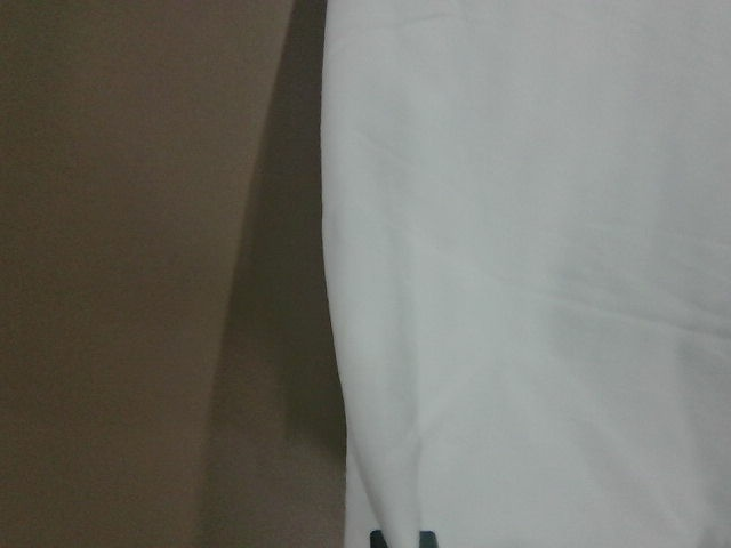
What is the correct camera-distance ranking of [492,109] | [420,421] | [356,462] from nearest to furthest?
[356,462] → [420,421] → [492,109]

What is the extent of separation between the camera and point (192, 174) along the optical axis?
0.624 ft

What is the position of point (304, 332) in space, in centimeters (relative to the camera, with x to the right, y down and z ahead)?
(-2.3, 2.1, 20.0)

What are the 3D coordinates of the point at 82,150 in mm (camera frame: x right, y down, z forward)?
(-97, -44, 181)

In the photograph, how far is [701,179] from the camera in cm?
24.1

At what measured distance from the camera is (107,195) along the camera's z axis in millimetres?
183

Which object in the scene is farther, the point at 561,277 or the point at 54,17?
the point at 561,277

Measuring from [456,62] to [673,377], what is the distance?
16.8 centimetres

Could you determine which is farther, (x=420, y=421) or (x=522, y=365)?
(x=522, y=365)

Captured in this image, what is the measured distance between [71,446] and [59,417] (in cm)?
1.1

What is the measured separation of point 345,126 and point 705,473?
22.1cm

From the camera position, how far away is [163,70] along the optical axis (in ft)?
0.615

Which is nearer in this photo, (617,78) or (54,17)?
(54,17)

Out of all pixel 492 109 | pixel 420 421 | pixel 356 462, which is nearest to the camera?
pixel 356 462

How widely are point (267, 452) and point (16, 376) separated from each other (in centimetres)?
8.9

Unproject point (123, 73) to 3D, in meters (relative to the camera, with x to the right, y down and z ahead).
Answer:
(-0.084, -0.071, 0.184)

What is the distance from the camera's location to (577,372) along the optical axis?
0.737ft

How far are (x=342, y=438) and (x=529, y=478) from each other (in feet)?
0.258

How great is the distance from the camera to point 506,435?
212 millimetres

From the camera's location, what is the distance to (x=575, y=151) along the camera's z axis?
225 mm

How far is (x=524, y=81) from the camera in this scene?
220mm

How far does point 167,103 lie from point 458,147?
0.110m

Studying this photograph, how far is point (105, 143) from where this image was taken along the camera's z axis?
183 millimetres
